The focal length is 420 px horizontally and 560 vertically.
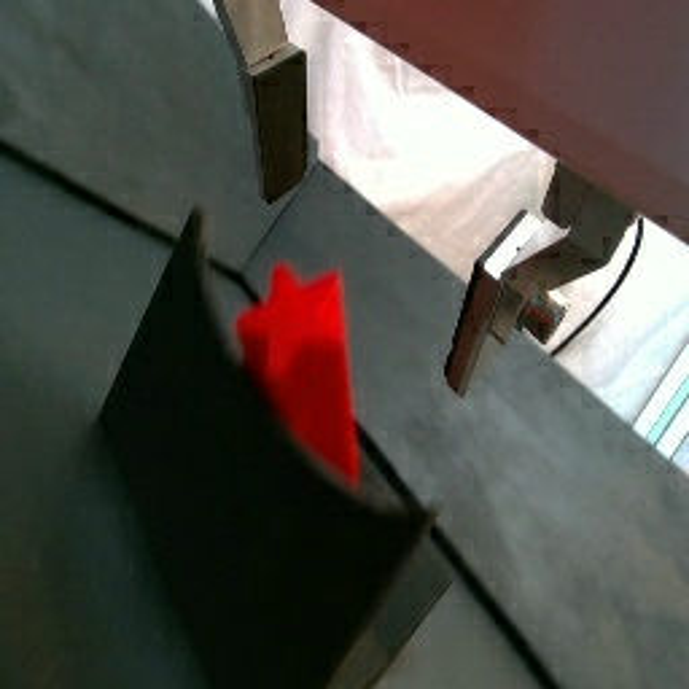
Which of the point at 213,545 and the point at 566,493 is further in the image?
the point at 566,493

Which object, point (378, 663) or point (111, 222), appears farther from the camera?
point (111, 222)

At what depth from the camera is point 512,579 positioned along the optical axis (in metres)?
0.297

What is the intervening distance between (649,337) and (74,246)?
547 mm

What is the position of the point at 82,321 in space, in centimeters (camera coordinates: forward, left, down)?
(20.9, 12.7, -1.0)

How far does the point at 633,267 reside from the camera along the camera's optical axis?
47.8cm

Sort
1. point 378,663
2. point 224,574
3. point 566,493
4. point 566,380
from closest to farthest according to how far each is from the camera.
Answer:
point 224,574
point 378,663
point 566,493
point 566,380

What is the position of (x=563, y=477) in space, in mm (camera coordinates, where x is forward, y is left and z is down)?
(342, -186, 80)

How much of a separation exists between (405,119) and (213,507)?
62.5 centimetres

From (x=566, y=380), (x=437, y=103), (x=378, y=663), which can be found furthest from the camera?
(x=437, y=103)

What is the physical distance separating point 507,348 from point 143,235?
1.149ft

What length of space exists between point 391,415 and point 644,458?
0.217 metres

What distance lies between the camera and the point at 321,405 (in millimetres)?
135

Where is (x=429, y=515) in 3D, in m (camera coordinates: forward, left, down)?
(0.098, -0.022, 0.029)

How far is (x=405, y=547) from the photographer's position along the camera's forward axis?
0.323 feet

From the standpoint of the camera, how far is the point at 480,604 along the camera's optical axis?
11.48 inches

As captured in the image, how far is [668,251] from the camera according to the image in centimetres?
46.4

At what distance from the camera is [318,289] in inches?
5.20

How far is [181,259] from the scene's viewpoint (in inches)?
6.15

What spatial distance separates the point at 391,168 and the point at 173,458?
571mm

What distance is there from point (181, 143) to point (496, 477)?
1.195ft

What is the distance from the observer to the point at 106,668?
0.107 m

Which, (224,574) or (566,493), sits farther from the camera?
(566,493)
